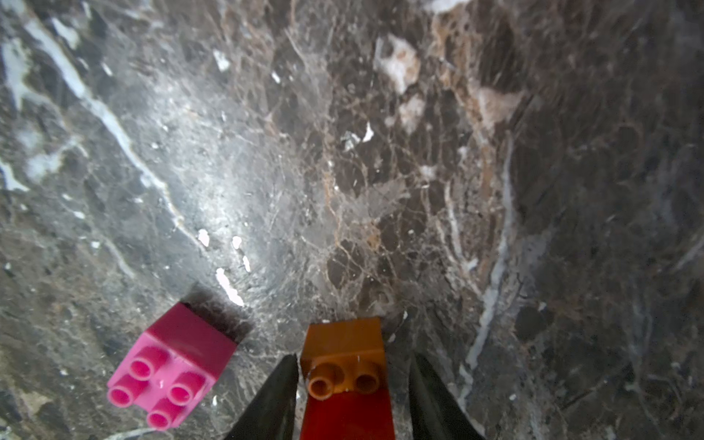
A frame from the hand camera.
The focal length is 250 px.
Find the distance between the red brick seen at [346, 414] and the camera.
8.6 centimeters
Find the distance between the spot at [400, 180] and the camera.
9.2 centimeters
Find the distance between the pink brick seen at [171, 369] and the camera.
9.3 centimeters
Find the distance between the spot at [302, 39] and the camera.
8.0 centimeters
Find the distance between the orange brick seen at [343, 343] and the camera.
9.5 centimeters
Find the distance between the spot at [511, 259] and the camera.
10.0 centimeters
